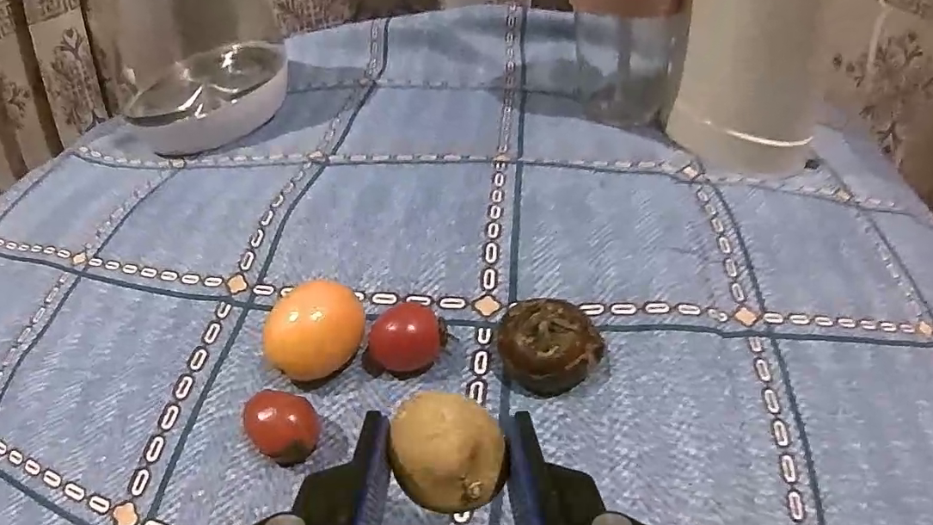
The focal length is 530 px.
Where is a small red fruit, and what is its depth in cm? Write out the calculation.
Location: (279, 426)
Edges: (252, 395), (311, 454)
Span in the image = √((311 - 252)² + (454 - 395)²) = 83 px
Physical span ≈ 3.0 cm
Depth = focal length × physical span / span in the image = 530 × 3.0 / 83 = 19.2 cm
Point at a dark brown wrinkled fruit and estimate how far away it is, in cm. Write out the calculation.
Location: (550, 346)
Edges: (503, 315), (588, 374)
Span in the image = √((588 - 503)² + (374 - 315)²) = 103 px
Physical span ≈ 4.2 cm
Depth = focal length × physical span / span in the image = 530 × 4.2 / 103 = 21.6 cm
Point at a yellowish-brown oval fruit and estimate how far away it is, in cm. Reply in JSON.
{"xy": [447, 452], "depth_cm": 10.5}
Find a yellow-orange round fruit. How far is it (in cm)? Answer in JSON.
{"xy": [314, 329], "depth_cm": 20.0}
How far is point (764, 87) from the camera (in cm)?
28.4
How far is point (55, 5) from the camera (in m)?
0.416
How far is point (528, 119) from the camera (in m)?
0.375
